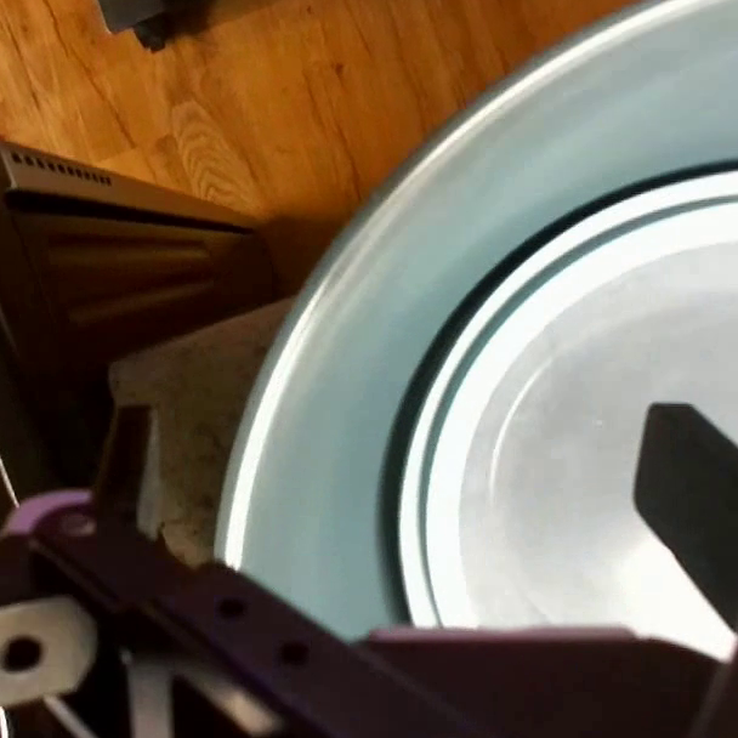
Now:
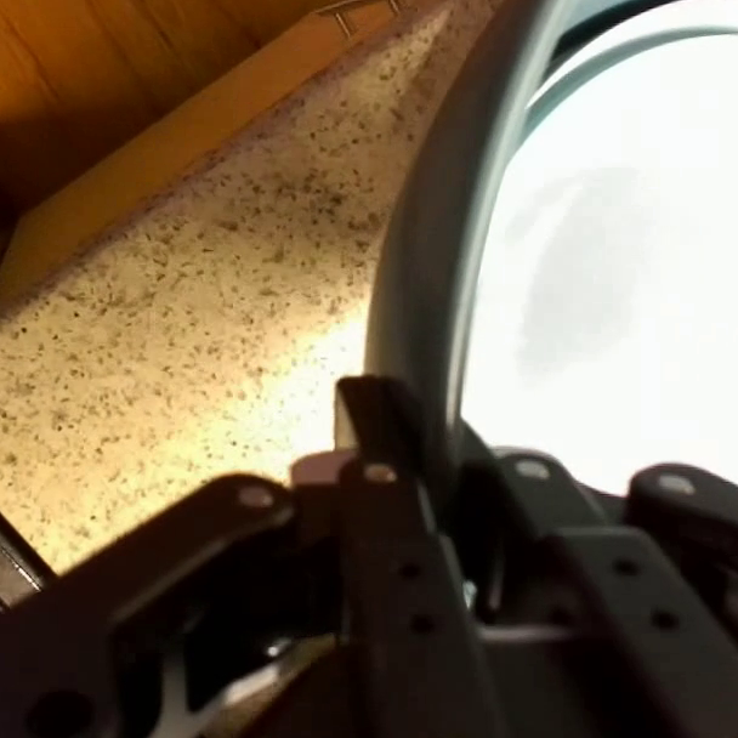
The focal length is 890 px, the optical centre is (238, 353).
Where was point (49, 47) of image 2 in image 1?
[370, 158]
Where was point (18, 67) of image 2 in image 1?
[334, 171]
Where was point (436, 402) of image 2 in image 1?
moved
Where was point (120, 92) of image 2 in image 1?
hidden
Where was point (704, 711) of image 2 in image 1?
on the gripper
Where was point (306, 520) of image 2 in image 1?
on the gripper
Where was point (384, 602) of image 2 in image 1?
on the gripper
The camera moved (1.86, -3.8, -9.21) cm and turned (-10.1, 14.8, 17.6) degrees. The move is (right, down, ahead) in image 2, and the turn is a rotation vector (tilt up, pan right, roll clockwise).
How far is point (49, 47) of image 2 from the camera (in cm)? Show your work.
Same point in image 1: (370, 158)
Lens distortion: small
With the camera's turn undone = (370, 158) rotated by (10.1, -14.8, -17.6) degrees = (48, -12)
Parallax in y = -12 - 47 = -59 px
Pixels from centre = -12 - 353 = -365 px
Depth = (focal length · move down - pixels from centre · move ahead) / parallax = (890 · (-3.8) - (-365) · (-9.21)) / (-59) = (-3382 - 3361.65) / (-59) = -6743.65 / (-59) = 114.3 cm
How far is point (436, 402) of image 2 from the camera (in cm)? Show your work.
Same point in image 1: it moved, so can't triangulate
Depth by eye ≈ 13.9 cm
